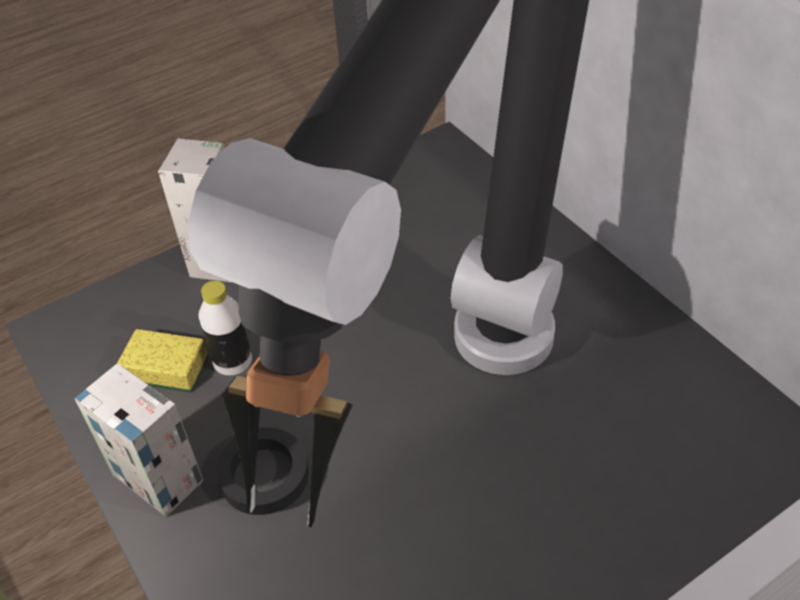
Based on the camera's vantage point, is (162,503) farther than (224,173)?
Yes

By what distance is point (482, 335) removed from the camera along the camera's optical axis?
1.239 metres

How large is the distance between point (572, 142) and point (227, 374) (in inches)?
23.33

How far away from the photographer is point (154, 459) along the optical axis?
1.041 meters

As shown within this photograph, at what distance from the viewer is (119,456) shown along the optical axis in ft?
3.514

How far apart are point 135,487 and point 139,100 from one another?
233.3 centimetres

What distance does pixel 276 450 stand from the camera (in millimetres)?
1170

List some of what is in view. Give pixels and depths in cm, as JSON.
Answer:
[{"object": "box", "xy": [141, 438], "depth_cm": 100.4}, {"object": "sponge", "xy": [165, 359], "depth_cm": 122.9}]

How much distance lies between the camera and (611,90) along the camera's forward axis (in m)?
1.218

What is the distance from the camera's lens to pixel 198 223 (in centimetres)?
63.3

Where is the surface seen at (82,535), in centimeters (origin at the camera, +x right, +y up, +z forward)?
(-70.7, -52.5, 205.9)

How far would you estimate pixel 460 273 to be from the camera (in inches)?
46.23

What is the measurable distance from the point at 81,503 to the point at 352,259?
171.6cm

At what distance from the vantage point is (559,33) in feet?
3.139

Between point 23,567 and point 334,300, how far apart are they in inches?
66.75

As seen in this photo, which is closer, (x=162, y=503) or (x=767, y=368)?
(x=162, y=503)

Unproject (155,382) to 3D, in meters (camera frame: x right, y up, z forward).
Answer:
(-0.327, -0.110, 1.237)

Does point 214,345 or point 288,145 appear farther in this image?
point 214,345
